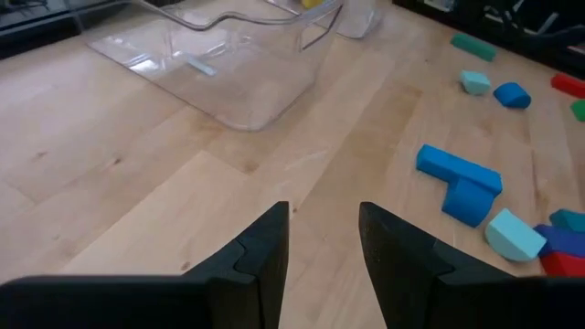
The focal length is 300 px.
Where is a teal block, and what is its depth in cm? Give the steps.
Location: (515, 240)
Edge pixels: (500, 255), (525, 223)
Span in pixels = sqrt((525 - 500)^2 + (255 - 223)^2) = 41 px
Real span: about 3.3 cm
Depth = focal length * real span / span in pixels = 300 * 3.3 / 41 = 24.1 cm
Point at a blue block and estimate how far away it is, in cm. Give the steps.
Location: (440, 164)
Edge pixels: (418, 155), (502, 189)
Span in pixels = sqrt((502 - 418)^2 + (189 - 155)^2) = 91 px
Real span: about 7.8 cm
Depth = focal length * real span / span in pixels = 300 * 7.8 / 91 = 25.7 cm
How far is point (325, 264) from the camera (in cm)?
20.0
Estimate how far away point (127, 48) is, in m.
0.313
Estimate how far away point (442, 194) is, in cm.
26.5
